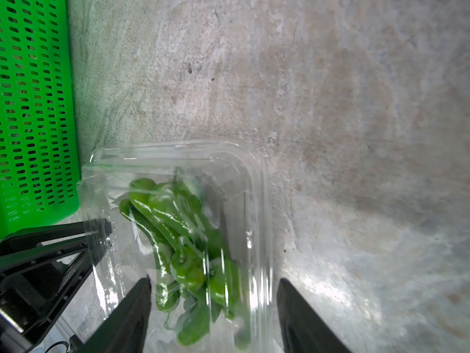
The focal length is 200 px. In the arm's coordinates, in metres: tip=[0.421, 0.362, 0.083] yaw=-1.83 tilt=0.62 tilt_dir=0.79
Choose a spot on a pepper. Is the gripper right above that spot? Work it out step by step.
Pepper: pixel (167, 305)
Where the gripper would land: (263, 235)
Offset right in the image ≈ -0.053 m
Offset up in the image ≈ -0.046 m
Image right, in the arm's axes = (cos(yaw), sin(yaw)) = (cos(-1.83), sin(-1.83)) = (-0.256, -0.967)
Image up, in the arm's axes = (-sin(yaw), cos(yaw)) = (0.967, -0.256)
Move = offset right × image right + offset up × image up = -0.053 × (-0.256, -0.967) + (-0.046) × (0.967, -0.256) = (-0.031, 0.063) m
Target = tip + move = (0.421, 0.362) + (-0.031, 0.063) = (0.390, 0.425) m
Length of the move = √((-0.031)² + 0.063²) = 0.070 m
Lined up (within 0.02 m)? 0.070 ≥ 0.02, so no
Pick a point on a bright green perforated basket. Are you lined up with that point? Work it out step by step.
Bright green perforated basket: pixel (9, 111)
Where the gripper would land: (263, 235)
Offset right in the image ≈ -0.231 m
Offset up in the image ≈ 0.089 m
Image right, in the arm's axes = (cos(yaw), sin(yaw)) = (cos(-1.83), sin(-1.83)) = (-0.256, -0.967)
Image up, in the arm's axes = (-sin(yaw), cos(yaw)) = (0.967, -0.256)
Move = offset right × image right + offset up × image up = -0.231 × (-0.256, -0.967) + 0.089 × (0.967, -0.256) = (0.145, 0.201) m
Target = tip + move = (0.421, 0.362) + (0.145, 0.201) = (0.566, 0.563) m
Length of the move = √(0.145² + 0.201²) = 0.248 m
Lined up (within 0.02 m)? 0.248 ≥ 0.02, so no
